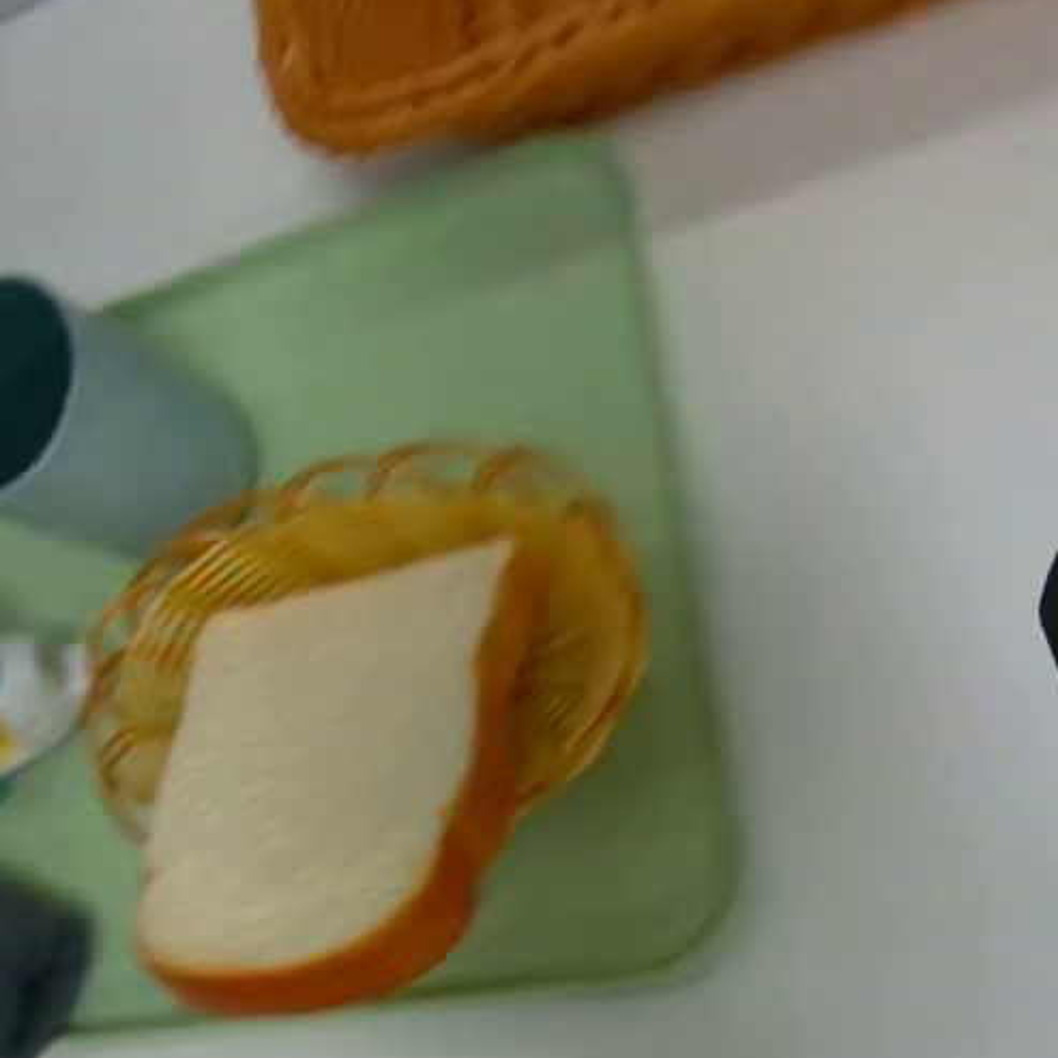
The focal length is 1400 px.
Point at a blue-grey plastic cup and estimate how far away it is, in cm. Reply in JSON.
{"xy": [67, 430], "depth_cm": 39.4}
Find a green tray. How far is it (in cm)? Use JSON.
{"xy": [438, 318], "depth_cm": 46.5}
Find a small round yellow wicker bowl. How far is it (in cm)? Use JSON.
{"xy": [372, 511], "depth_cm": 42.0}
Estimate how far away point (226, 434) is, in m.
0.467
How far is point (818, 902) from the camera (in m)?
0.372
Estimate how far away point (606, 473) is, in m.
0.424
